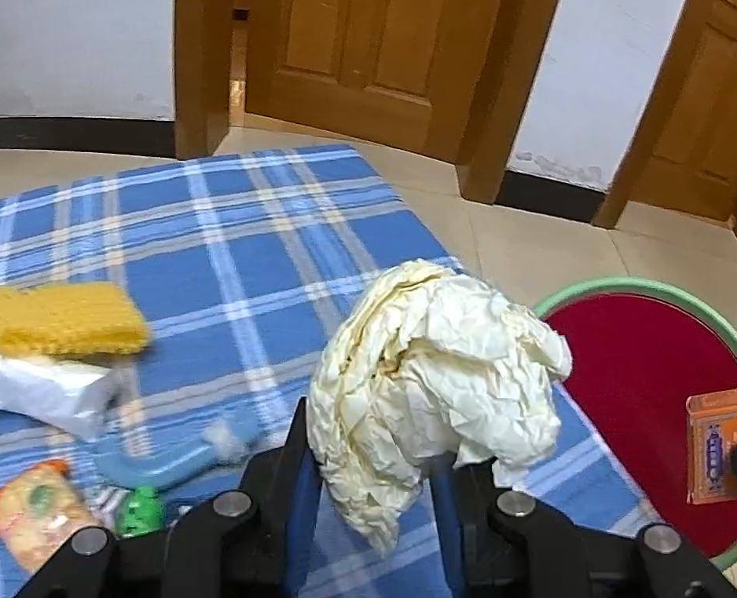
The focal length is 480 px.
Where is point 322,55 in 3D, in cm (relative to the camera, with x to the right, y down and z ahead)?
(-15.4, -79.5, 143.4)

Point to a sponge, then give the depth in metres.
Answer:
(65, 319), 0.192 metres

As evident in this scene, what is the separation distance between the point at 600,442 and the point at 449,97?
1388mm

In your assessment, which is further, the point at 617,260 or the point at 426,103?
the point at 426,103

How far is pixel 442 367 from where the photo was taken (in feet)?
0.29

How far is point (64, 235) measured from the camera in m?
0.28

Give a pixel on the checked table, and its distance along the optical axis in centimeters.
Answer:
(246, 234), 30.7 centimeters

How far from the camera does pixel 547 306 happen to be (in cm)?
33.8

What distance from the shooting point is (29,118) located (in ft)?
4.08

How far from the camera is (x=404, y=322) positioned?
92mm

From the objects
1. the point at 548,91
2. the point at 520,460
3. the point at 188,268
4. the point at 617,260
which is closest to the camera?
the point at 520,460

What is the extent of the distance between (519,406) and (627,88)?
139.0 cm

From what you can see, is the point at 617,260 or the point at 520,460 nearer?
the point at 520,460

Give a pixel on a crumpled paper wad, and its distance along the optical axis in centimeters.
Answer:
(433, 383), 8.5 centimeters

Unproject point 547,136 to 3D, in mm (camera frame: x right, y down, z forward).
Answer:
(510, -466, 1263)

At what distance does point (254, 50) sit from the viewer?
1.46 metres

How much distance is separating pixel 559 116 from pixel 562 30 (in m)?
0.26

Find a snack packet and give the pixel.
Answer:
(33, 512)

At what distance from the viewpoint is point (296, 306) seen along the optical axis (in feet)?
0.88

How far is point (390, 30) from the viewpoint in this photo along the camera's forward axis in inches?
52.16

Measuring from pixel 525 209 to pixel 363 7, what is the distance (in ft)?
2.66
